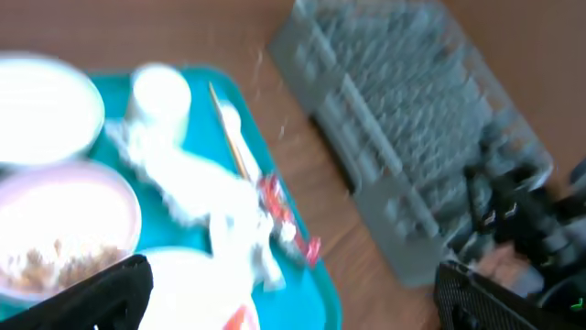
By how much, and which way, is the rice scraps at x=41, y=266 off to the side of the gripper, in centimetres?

Best guess: 21.3 centimetres to the left.

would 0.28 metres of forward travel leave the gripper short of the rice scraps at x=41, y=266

no

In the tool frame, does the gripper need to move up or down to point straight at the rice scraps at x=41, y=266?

It's down.

